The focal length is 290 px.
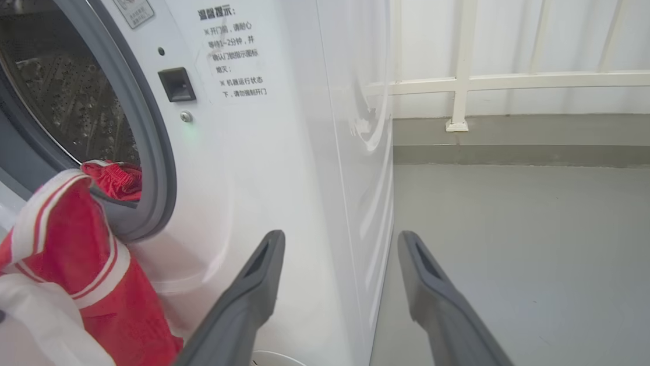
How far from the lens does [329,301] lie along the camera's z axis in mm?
253

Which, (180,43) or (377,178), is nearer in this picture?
(180,43)

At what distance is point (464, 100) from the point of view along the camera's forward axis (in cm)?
85.7

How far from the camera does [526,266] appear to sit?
540 mm

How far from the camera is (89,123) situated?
471mm

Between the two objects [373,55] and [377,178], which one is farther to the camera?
[377,178]

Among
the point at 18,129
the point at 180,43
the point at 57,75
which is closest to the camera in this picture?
the point at 180,43

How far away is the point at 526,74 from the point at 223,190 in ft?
3.058

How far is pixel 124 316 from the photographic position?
292mm

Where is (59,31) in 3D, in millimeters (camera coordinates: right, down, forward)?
(-413, -235, 436)

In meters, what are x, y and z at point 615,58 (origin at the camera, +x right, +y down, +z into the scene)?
(0.805, -0.347, 0.748)

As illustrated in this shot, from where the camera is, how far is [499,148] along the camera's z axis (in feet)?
2.697

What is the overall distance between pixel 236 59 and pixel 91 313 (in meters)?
0.294

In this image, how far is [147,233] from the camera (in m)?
0.310

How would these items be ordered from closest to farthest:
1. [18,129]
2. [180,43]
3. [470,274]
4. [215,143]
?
[180,43], [215,143], [18,129], [470,274]

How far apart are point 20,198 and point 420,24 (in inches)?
36.85

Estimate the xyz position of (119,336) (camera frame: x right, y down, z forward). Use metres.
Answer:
(-0.214, 0.159, 0.287)

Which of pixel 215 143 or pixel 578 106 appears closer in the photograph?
pixel 215 143

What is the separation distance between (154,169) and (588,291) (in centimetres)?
68.2

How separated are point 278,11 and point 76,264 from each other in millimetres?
302

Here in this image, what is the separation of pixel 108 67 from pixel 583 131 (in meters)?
1.112

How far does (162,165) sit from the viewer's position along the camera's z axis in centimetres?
24.2

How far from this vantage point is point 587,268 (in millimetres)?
511
